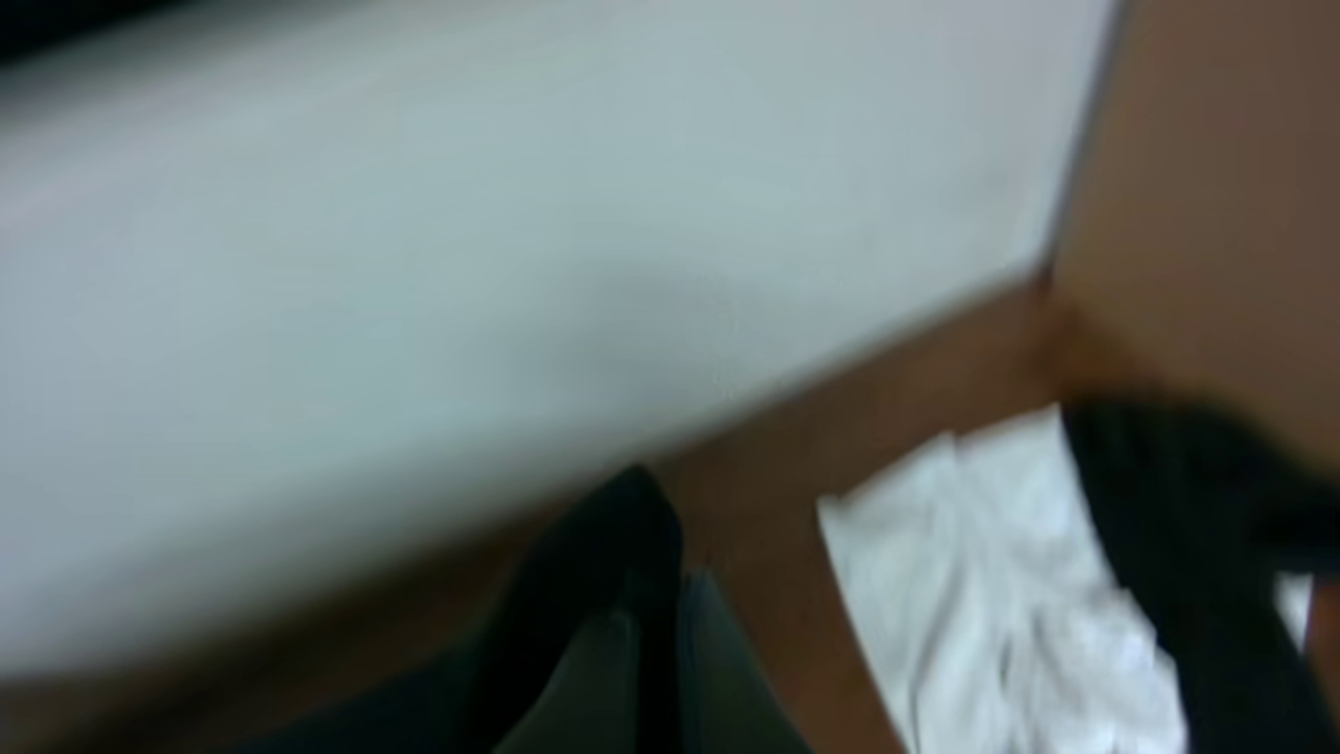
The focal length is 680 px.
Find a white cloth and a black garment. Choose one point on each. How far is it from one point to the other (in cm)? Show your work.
White cloth: pixel (1020, 669), depth ≈ 39.2 cm
Black garment: pixel (1217, 514), depth ≈ 41.3 cm
Difference in the image plane ≈ 15.8 cm
Depth difference = 41.3 − 39.2 = 2.1 cm
Distance = √(difference in the image plane² + depth difference²) = √(15.8² + 2.1²) = 15.9 cm
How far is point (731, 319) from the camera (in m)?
0.474
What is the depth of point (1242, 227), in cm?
41.4
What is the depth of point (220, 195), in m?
0.295
